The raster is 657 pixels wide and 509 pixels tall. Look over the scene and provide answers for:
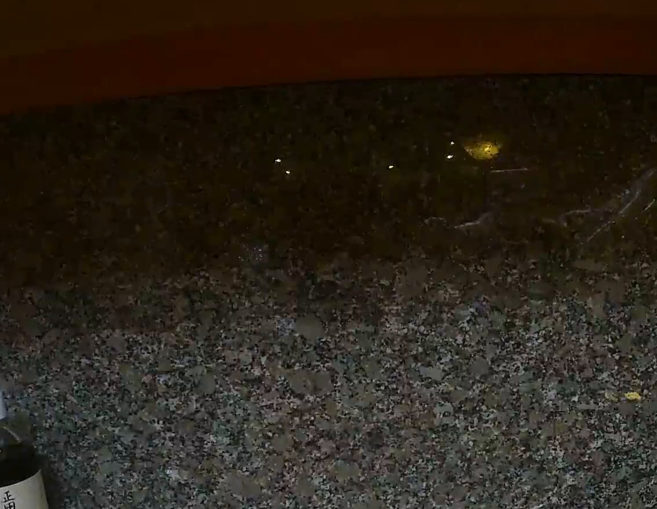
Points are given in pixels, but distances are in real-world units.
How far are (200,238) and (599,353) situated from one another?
15.45 inches

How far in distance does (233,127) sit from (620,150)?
13.90 inches

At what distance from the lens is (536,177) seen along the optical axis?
51.4cm

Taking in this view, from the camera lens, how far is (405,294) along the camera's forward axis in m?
0.520

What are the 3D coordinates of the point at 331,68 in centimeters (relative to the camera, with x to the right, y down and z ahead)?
(0.2, -15.7, 49.4)

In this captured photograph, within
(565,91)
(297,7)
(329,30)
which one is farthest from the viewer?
(565,91)

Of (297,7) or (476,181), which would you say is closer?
(297,7)

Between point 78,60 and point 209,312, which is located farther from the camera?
point 209,312

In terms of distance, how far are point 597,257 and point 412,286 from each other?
0.580 feet

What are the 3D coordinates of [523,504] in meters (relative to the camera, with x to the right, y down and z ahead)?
(0.195, 0.245, 0.517)

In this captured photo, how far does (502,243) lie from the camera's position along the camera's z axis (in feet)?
1.694

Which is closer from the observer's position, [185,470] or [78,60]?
[78,60]

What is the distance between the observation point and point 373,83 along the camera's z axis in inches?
20.46

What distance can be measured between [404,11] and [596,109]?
0.228 metres

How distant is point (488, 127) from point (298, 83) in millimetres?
172

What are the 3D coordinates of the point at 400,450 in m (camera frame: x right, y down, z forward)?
(0.069, 0.186, 0.522)

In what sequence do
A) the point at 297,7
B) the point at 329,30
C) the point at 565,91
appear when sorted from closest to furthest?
the point at 297,7 → the point at 329,30 → the point at 565,91

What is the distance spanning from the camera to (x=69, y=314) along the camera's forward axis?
53.4 cm

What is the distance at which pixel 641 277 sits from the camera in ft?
1.674

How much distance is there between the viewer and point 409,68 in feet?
1.639

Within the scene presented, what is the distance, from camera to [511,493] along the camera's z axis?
518 mm

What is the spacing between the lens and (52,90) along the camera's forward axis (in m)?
0.493

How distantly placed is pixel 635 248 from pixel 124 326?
19.21 inches
